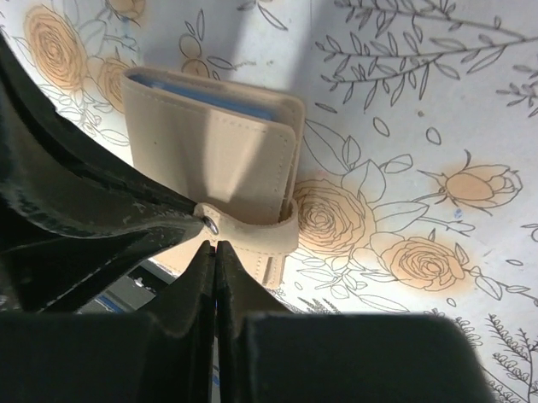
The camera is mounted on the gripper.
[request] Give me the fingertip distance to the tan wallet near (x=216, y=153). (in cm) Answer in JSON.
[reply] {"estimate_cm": 4}
